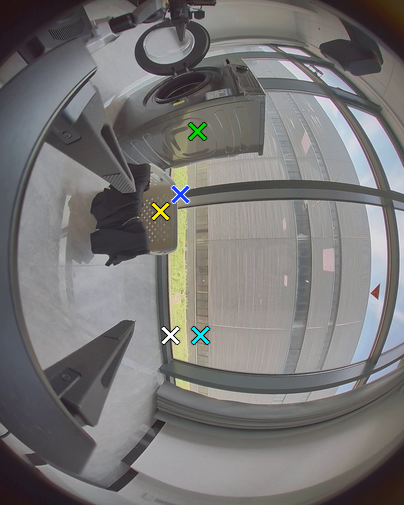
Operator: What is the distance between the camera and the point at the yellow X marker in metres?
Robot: Around 0.708 m
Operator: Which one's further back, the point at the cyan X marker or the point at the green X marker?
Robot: The point at the cyan X marker
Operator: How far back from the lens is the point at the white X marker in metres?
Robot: Around 1.103 m
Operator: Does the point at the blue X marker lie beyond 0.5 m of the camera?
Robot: Yep
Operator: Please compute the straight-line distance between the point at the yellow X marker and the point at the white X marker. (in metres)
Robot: Around 1.044 m
